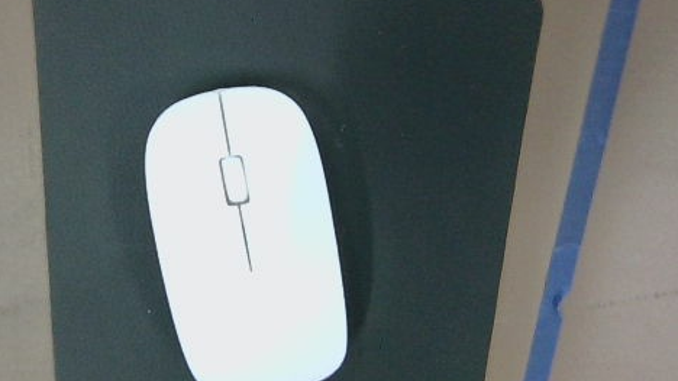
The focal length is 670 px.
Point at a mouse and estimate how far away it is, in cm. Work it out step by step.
Pixel: (239, 203)
Edge pixels: (158, 257), (334, 226)
Size in the image = √((334 - 158)² + (257 - 226)²) = 179 px
Real size ≈ 5.7 cm
Distance from the camera = focal length · real size / size in the image = 670 · 5.7 / 179 = 21.3 cm
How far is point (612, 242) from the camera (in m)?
0.246
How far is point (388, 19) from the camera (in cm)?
22.0
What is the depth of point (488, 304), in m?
0.251
